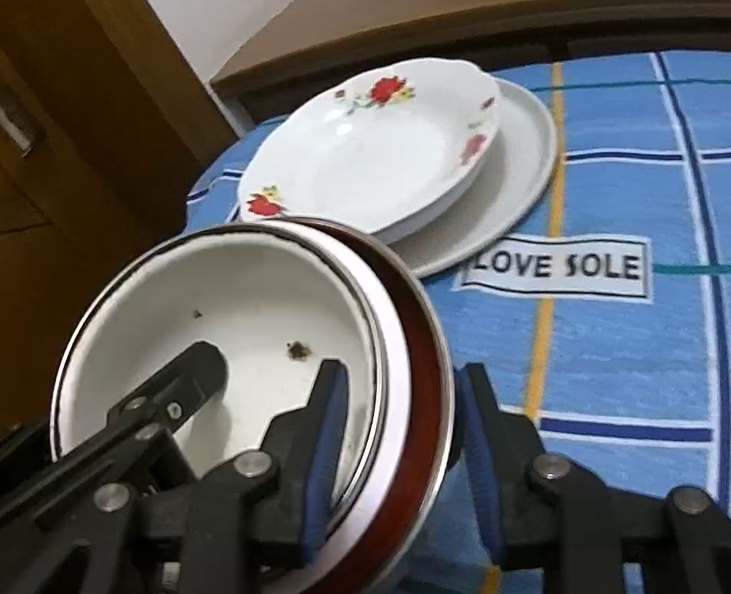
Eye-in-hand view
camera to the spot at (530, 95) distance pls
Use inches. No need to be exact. 11
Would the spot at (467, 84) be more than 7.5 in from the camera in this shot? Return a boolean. true
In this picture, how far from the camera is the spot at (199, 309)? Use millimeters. 162
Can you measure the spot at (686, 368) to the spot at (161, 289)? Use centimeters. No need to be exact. 20
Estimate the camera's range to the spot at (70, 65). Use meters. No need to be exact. 0.41
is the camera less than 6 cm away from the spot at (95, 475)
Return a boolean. false
